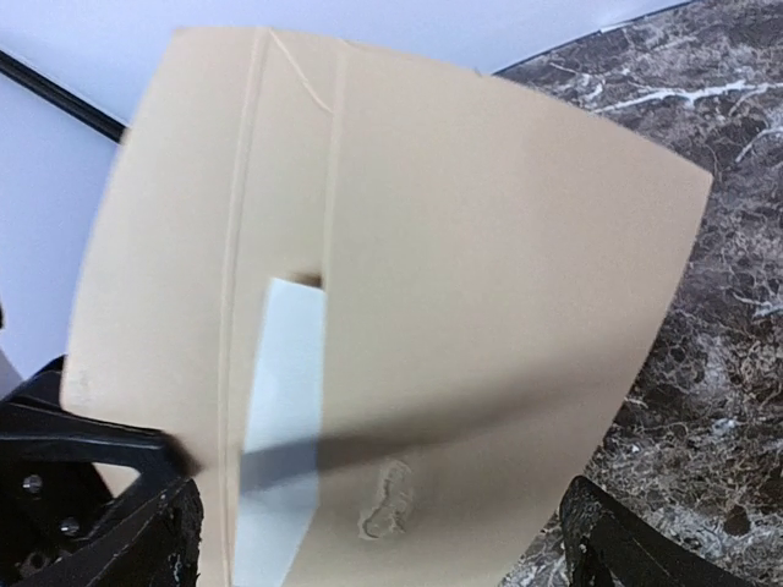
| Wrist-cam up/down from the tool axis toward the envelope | up |
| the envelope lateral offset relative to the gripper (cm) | right: 2.1 |
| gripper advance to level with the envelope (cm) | 1.1 |
